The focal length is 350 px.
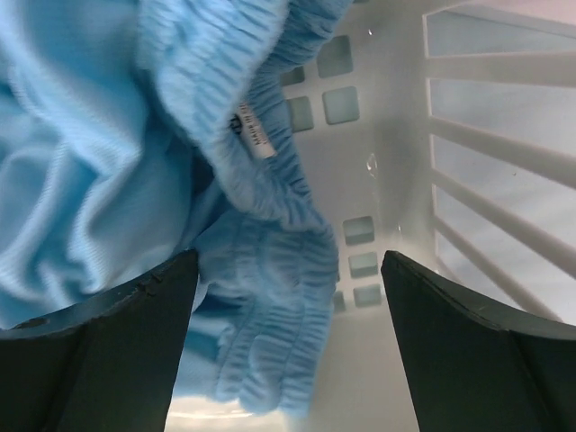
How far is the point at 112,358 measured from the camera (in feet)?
0.264

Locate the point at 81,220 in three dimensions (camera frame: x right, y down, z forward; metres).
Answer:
(-0.065, 0.001, 0.108)

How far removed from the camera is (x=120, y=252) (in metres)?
0.120

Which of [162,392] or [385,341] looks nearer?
[162,392]

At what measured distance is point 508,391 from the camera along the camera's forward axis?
2.50 inches

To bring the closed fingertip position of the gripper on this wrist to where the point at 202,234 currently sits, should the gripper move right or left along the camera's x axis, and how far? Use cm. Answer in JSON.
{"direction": "left", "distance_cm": 3.6}

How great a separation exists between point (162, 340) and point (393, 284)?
0.084 metres

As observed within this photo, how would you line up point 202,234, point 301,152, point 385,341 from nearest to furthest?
point 202,234, point 301,152, point 385,341

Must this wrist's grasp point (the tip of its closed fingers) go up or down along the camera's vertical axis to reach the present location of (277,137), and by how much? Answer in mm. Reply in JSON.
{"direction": "up", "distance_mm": 52}

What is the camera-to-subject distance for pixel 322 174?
178 millimetres

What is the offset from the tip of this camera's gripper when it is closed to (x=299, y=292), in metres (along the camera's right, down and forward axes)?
(0.004, 0.016, 0.004)

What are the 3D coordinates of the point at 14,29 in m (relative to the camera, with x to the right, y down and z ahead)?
(-0.066, -0.045, 0.083)

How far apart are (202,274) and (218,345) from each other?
4.4 cm

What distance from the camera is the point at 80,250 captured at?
0.370 feet

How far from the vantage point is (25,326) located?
74 millimetres

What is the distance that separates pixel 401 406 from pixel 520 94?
16.0cm

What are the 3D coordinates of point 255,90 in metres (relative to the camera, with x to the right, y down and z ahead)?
(-0.015, -0.051, 0.141)

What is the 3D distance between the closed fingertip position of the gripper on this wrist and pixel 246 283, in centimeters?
2.2

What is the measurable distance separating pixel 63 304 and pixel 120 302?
0.043 m

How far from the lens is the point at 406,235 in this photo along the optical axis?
189 millimetres

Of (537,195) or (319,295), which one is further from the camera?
(537,195)

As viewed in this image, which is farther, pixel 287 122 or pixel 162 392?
pixel 287 122

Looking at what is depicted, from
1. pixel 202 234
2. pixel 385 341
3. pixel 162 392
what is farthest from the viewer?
pixel 385 341

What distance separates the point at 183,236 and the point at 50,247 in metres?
0.045

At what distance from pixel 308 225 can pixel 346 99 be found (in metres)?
0.069

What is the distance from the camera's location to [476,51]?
0.154 metres

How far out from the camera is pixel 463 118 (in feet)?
0.547
